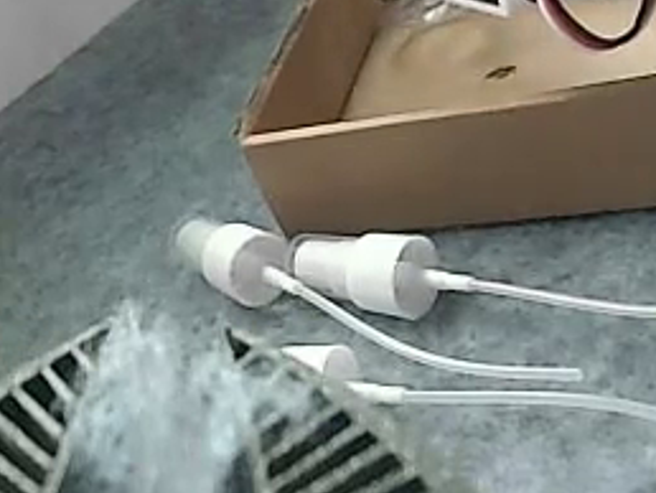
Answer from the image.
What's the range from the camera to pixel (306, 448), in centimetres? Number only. 11.2
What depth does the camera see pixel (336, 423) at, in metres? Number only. 0.114
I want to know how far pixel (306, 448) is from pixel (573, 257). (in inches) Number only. 9.0
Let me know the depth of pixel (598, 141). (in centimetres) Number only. 31.8
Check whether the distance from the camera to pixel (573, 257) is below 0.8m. Yep
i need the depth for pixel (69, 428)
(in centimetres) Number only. 11.4
